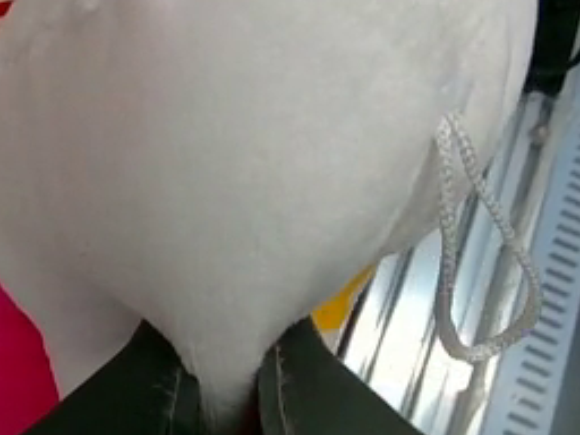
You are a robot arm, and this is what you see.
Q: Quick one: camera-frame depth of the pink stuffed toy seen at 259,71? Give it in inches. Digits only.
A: 4.1
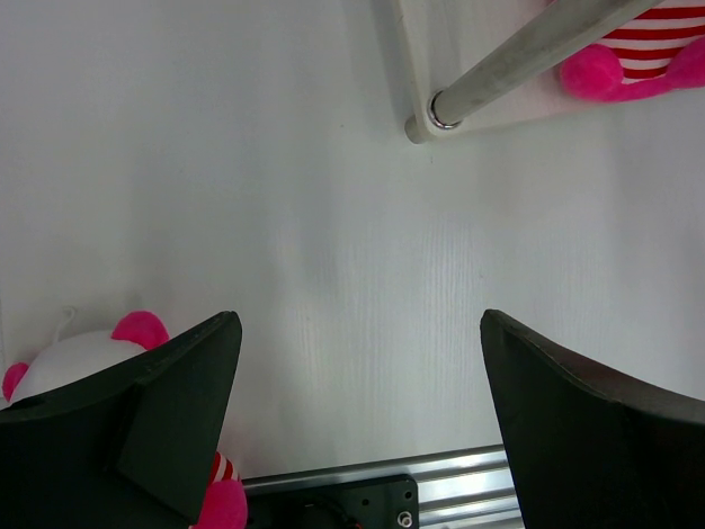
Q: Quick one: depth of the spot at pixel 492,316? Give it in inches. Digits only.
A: 5.4
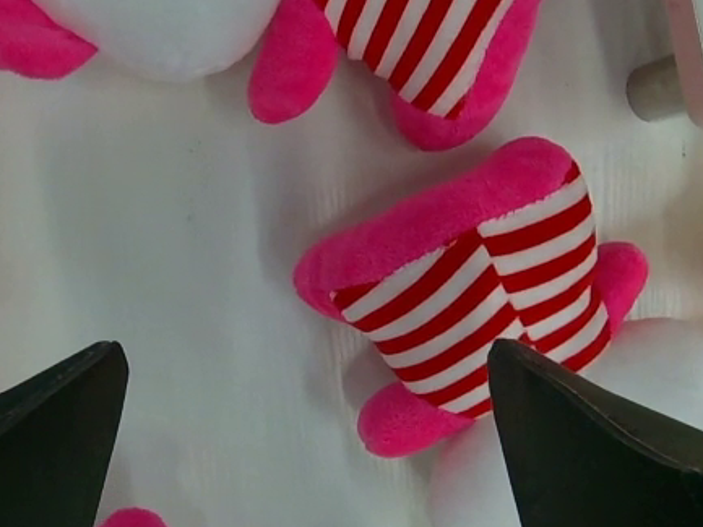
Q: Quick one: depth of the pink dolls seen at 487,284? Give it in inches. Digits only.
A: 7.9
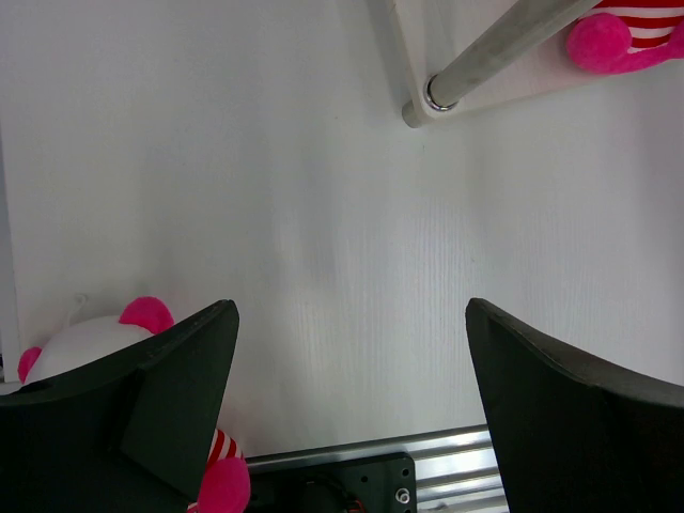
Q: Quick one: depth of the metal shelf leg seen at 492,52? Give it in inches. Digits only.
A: 9.2
